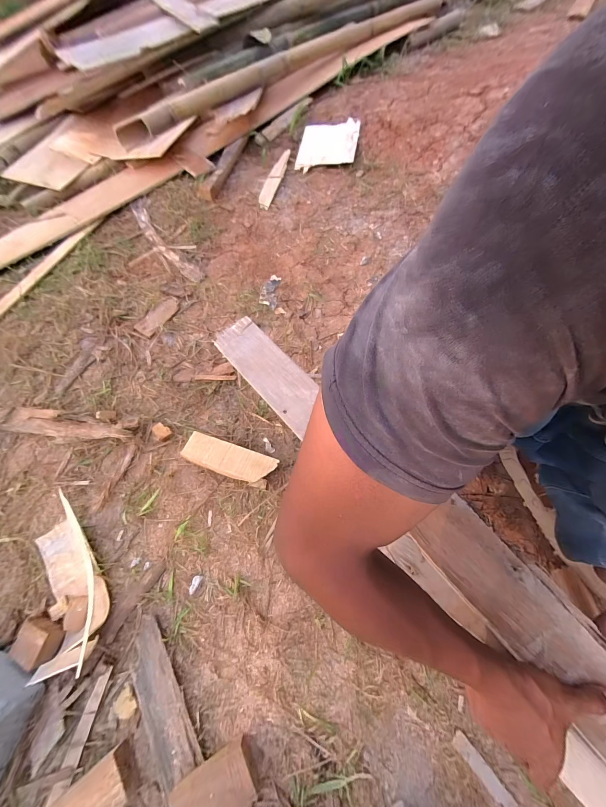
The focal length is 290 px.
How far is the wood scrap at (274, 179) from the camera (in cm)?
99.7
